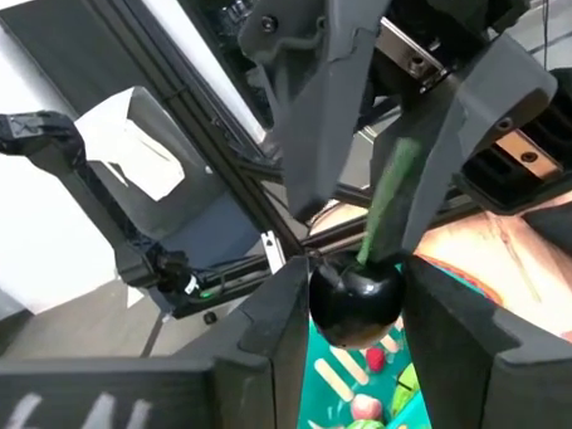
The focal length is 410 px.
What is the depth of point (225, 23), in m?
3.658
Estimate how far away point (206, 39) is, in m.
3.483
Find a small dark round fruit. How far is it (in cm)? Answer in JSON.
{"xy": [356, 291], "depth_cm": 9.6}
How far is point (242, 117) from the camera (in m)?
3.695
